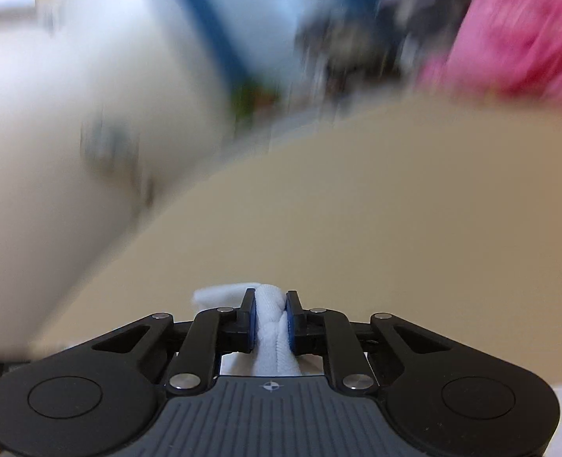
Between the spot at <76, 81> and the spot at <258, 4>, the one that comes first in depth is the spot at <76, 81>.
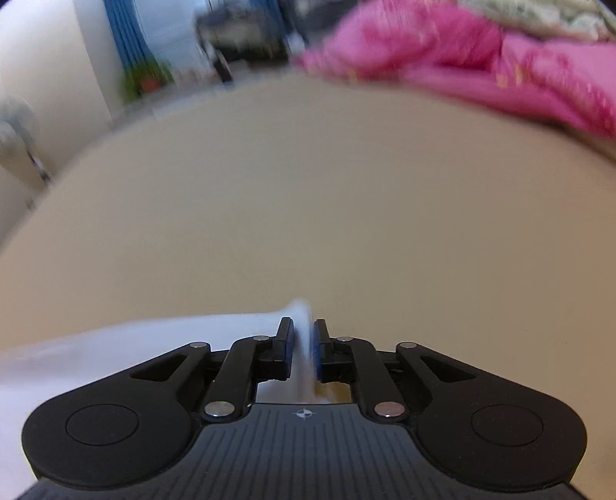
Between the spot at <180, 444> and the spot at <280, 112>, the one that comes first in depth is the spot at <180, 444>.
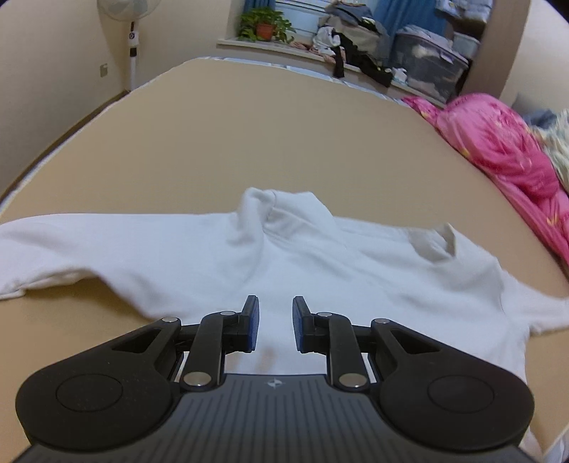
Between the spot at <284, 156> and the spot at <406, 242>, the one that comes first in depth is the spot at <406, 242>.
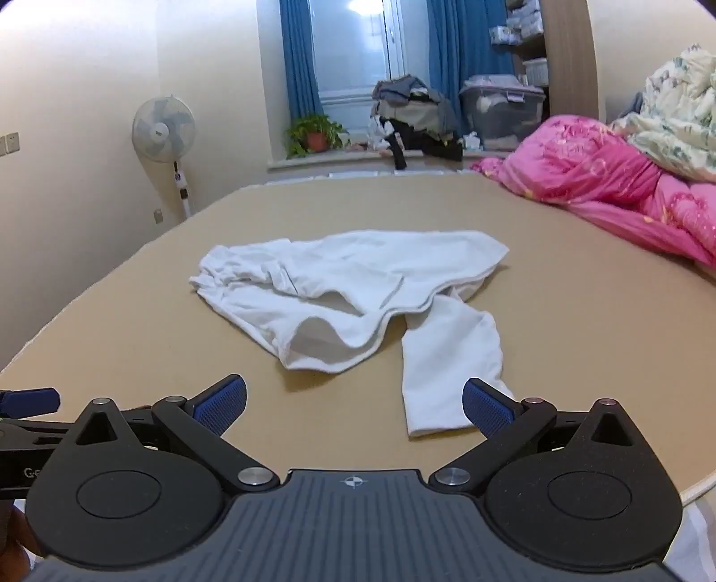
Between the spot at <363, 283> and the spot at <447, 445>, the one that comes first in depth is the spot at <447, 445>.
